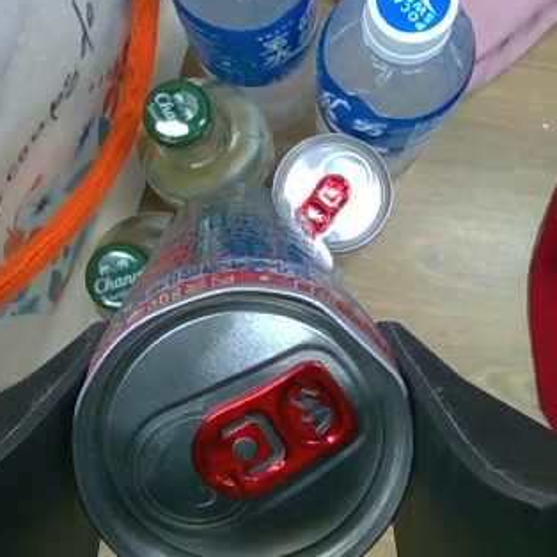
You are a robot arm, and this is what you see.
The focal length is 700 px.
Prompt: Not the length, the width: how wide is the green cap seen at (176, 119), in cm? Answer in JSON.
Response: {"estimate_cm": 2.5}

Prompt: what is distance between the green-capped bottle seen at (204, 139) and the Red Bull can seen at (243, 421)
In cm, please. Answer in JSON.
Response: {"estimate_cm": 19.0}

